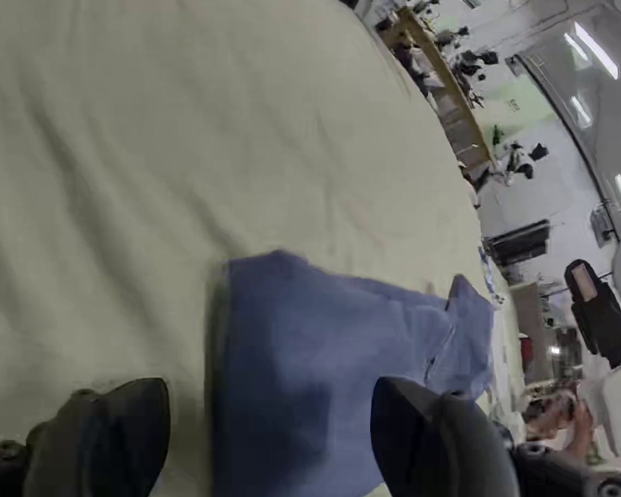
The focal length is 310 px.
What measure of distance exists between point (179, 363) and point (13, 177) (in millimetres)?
93

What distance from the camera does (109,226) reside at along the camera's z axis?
9.8 centimetres

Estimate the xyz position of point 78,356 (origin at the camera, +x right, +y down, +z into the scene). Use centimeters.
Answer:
(-7.2, 3.5, 7.6)

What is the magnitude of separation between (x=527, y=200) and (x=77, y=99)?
5712mm

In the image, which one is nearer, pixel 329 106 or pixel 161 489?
pixel 161 489

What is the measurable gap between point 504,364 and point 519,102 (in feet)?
17.214

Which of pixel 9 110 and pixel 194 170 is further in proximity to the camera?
pixel 194 170

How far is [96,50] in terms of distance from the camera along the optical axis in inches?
4.32

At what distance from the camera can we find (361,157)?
0.315 m

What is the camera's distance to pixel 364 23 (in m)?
0.813

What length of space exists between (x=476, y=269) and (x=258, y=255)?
0.717 m

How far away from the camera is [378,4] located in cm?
108.9

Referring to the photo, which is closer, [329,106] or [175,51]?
[175,51]

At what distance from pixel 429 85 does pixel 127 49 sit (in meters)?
4.789

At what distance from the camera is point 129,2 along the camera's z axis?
135 millimetres

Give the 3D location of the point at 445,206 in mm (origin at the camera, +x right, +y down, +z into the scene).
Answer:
(273, -82, 589)

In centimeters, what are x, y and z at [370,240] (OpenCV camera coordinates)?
(5.2, -0.7, 26.5)

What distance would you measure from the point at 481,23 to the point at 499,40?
1.774ft

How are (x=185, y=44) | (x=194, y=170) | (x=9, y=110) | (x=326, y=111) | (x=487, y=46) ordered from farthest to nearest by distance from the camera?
(x=487, y=46)
(x=326, y=111)
(x=185, y=44)
(x=194, y=170)
(x=9, y=110)

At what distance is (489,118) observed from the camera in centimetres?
441.2

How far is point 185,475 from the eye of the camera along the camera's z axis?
90 mm

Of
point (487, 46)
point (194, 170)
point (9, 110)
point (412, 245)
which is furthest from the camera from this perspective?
point (487, 46)

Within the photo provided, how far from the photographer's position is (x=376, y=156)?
357mm
